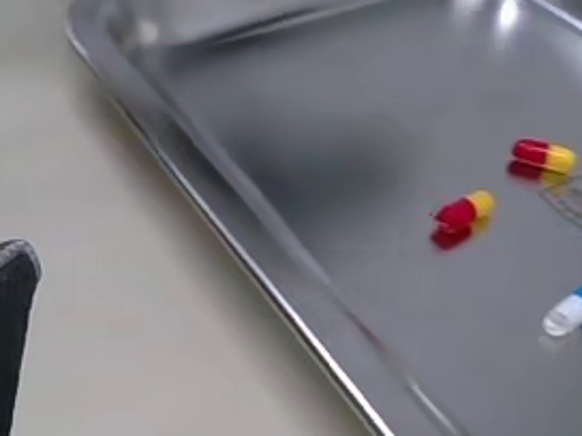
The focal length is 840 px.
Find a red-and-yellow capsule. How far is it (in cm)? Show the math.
Pixel: (529, 150)
Endpoints: (515, 146), (574, 164)
Apparent size = √((574 − 515)² + (164 − 146)²) = 62 px
Physical size ≈ 1.8 cm
Distance from the camera = focal length × physical size ÷ apparent size = 840 × 1.8 ÷ 62 = 24.4 cm
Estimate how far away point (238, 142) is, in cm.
26.1
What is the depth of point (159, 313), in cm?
21.0
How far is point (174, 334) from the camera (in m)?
0.205
